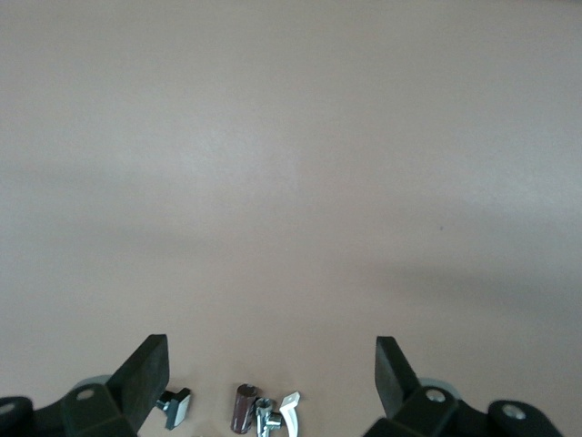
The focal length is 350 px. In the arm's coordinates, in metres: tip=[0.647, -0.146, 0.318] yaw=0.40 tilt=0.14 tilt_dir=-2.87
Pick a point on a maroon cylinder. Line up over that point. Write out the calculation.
Maroon cylinder: pixel (243, 409)
Where the gripper would land: (318, 250)
Error right in the image ≈ -0.110 m
Error up in the image ≈ -0.225 m
Image right, in the arm's axes = (cos(yaw), sin(yaw)) = (cos(0.40), sin(0.40)) = (0.921, 0.389)
Image up, in the arm's axes = (-sin(yaw), cos(yaw)) = (-0.389, 0.921)
Move = error right × image right + error up × image up = -0.110 × (0.921, 0.389) + (-0.225) × (-0.389, 0.921) = (-0.014, -0.250) m
Goal = tip + move = (0.647, -0.146) + (-0.014, -0.250) = (0.633, -0.396) m
Length of the move = √((-0.014)² + (-0.250)²) = 0.250 m
Lined up before the move (within 0.02 m)? 0.250 ≥ 0.02, so no
